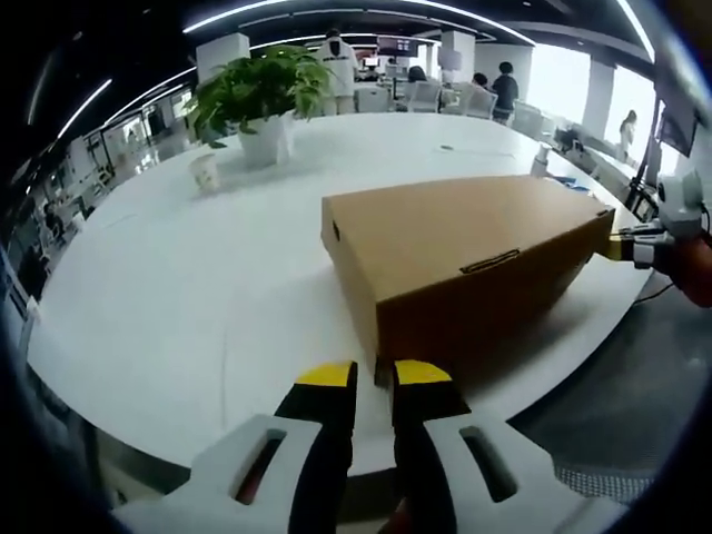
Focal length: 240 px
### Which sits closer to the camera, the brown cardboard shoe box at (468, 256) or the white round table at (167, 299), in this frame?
brown cardboard shoe box

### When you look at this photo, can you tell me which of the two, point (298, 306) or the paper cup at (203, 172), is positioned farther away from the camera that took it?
paper cup at (203, 172)

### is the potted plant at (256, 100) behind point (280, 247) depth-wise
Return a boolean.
true

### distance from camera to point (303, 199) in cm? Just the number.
38.9

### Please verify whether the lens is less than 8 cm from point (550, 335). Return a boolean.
false

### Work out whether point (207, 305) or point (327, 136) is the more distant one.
point (327, 136)

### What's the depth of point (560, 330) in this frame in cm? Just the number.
19.5

